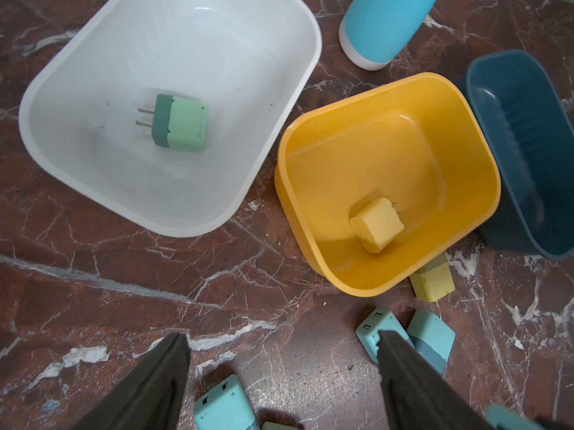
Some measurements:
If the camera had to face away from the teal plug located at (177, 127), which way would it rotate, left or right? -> right
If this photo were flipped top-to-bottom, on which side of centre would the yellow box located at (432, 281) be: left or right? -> right
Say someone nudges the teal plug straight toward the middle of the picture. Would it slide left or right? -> right
